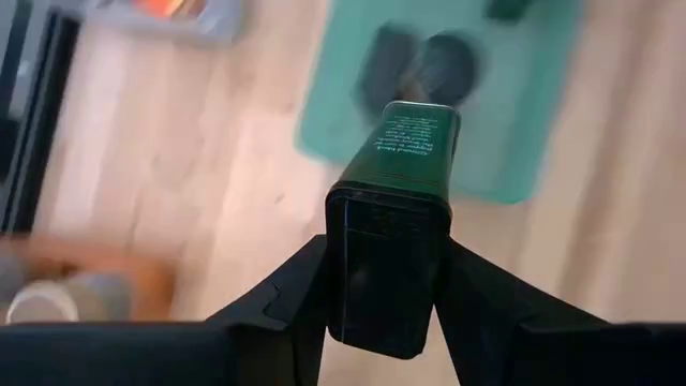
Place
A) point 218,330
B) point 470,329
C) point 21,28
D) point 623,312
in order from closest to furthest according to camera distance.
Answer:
point 218,330
point 470,329
point 623,312
point 21,28

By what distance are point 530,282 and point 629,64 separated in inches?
8.22

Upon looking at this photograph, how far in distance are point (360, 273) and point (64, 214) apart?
410 millimetres

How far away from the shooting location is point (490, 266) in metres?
0.081

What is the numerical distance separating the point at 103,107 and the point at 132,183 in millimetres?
86

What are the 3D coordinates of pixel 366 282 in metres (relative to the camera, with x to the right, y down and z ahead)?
(0.005, 0.023, 0.093)

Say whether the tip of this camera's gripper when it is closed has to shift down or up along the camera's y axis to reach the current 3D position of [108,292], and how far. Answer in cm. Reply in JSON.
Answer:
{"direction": "down", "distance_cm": 5.6}

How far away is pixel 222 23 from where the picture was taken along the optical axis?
1.087 feet

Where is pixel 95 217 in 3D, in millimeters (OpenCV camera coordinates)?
(-264, 22, 363)

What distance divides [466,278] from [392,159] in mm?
38

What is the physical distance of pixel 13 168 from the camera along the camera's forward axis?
35.0cm

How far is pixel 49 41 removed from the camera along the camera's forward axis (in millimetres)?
349

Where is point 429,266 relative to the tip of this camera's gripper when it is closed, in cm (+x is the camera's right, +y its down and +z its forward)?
(1.1, -0.2, -2.3)

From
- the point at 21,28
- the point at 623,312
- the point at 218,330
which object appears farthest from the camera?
the point at 21,28

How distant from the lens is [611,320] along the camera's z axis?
30.4 cm

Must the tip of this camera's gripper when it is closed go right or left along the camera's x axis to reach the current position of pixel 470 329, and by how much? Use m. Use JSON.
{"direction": "right", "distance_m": 0.017}

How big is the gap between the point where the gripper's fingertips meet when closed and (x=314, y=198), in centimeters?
23.0

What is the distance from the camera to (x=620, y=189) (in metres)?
0.301

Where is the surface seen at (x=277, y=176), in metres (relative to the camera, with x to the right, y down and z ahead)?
(-0.067, -0.019, 0.340)

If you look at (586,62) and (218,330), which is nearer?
(218,330)

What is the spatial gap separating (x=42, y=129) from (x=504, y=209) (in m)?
0.466

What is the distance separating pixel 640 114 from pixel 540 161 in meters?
0.092

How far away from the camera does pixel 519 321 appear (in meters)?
0.059

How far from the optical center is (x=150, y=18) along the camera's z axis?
1.117 ft

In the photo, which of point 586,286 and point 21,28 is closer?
point 586,286

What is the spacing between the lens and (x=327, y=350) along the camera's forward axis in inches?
13.21

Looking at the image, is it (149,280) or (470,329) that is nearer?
(470,329)
